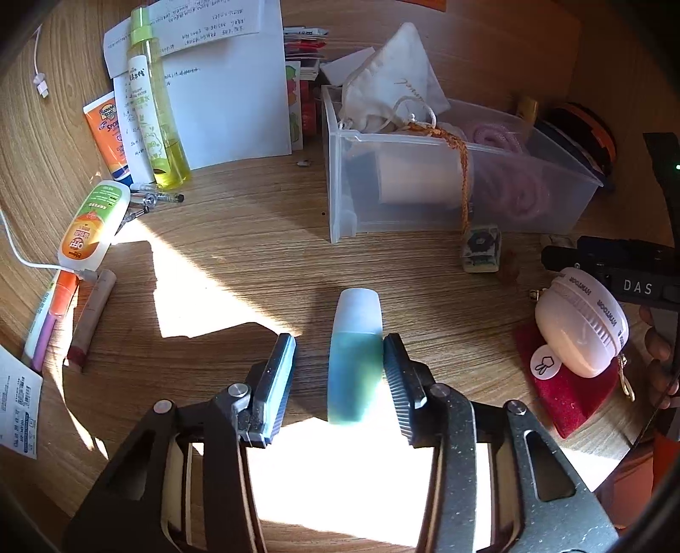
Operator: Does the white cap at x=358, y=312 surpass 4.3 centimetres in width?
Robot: no
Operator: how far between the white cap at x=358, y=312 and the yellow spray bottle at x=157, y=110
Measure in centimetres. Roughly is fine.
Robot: 26 centimetres
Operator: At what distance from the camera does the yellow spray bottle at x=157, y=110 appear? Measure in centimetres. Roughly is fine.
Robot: 17 centimetres
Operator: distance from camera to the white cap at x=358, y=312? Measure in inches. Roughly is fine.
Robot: 4 inches
